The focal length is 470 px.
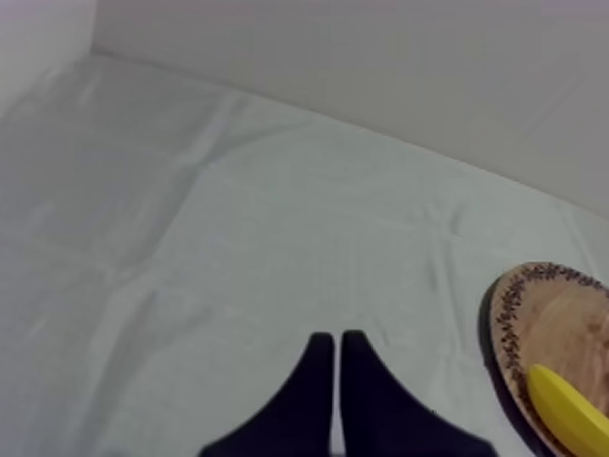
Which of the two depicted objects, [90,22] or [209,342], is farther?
[90,22]

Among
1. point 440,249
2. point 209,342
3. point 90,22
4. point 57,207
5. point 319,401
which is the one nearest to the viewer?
point 319,401

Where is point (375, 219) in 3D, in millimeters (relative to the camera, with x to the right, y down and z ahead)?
(76, -10, 508)

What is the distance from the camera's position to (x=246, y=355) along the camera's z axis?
1.087 feet

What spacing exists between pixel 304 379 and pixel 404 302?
0.340 metres

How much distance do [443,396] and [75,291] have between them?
29.7cm

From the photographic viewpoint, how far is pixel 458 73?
62.4 cm

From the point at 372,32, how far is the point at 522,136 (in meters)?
0.277

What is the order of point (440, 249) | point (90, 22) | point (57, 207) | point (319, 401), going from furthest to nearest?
point (90, 22) → point (440, 249) → point (57, 207) → point (319, 401)

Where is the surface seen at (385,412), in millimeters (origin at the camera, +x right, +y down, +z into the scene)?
(14, 32, 76)

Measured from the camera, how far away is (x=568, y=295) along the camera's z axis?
18.67 inches

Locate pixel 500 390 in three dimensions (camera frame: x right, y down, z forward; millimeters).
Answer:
(162, 135, 350)

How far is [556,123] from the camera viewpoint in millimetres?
637

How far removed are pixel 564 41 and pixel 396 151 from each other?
0.306 metres

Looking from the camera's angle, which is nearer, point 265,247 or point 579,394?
point 579,394

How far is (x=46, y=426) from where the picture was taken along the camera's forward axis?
24.0cm

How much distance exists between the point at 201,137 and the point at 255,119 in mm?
97

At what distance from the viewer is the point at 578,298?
1.567 ft

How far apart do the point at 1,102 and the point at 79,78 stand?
0.442ft

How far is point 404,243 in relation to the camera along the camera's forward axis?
19.14 inches

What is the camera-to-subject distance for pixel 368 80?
0.650 m

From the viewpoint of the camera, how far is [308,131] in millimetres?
623
